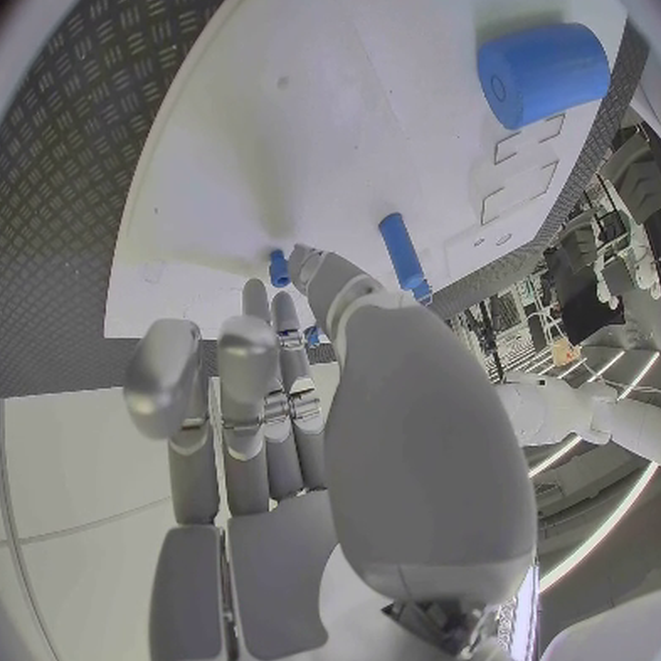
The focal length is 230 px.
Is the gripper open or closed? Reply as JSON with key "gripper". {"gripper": "open"}
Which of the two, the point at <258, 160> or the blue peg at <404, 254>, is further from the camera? the blue peg at <404, 254>
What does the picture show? A grey robotic hand reaches toward a white tabletop with blue cylindrical objects on it, with a cluttered workspace in the background.
